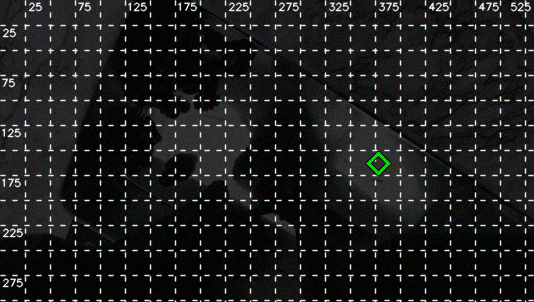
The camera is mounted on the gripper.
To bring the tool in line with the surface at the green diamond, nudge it right.
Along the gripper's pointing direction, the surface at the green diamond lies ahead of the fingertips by 1.3 cm.
